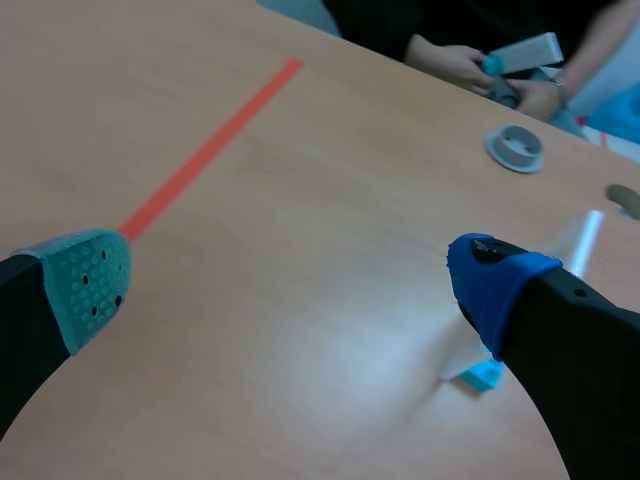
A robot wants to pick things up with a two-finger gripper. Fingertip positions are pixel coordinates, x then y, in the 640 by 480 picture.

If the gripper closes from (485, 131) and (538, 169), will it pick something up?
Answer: Yes

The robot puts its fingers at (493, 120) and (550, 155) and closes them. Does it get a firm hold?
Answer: No

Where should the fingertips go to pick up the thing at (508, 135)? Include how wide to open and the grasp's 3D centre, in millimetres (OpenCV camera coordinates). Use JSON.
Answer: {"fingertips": [[483, 131], [543, 167]], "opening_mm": 90, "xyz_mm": [250, -120, 520]}

